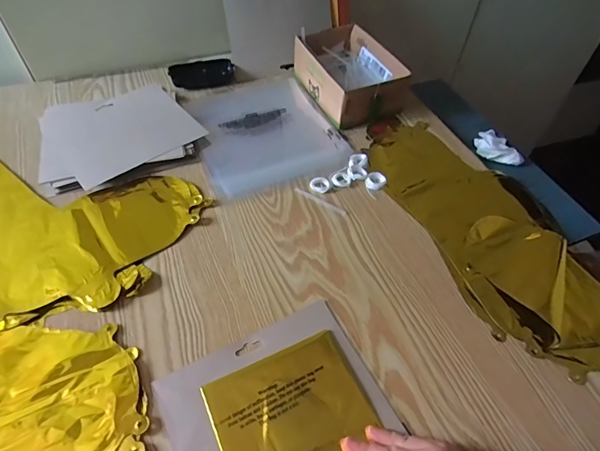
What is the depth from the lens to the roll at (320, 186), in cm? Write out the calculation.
Edge pixels: (309, 185), (332, 185)
Actual size across the view ≈ 3.2 cm
Size in pixels = 332 - 309 = 23 px
Focal length ≈ 400 px
Distance = focal length · actual size / size in pixels = 400 · 3.2 / 23 = 55.7 cm
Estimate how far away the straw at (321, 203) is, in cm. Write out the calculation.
Edge pixels: (294, 188), (347, 214)
Actual size across the view ≈ 8.0 cm
Size in pixels = √((347 - 294)² + (214 - 188)²) = 59 px
Distance = focal length · actual size / size in pixels = 400 · 8.0 / 59 = 54.2 cm
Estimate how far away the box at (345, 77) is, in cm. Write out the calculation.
Edge pixels: (294, 73), (411, 74)
Actual size across the view ≈ 20.3 cm
Size in pixels = √((411 - 294)² + (74 - 73)²) = 117 px
Distance = focal length · actual size / size in pixels = 400 · 20.3 / 117 = 69.4 cm
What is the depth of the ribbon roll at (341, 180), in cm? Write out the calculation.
Edge pixels: (330, 179), (351, 179)
Actual size across the view ≈ 2.9 cm
Size in pixels = 351 - 330 = 21 px
Distance = focal length · actual size / size in pixels = 400 · 2.9 / 21 = 55.2 cm
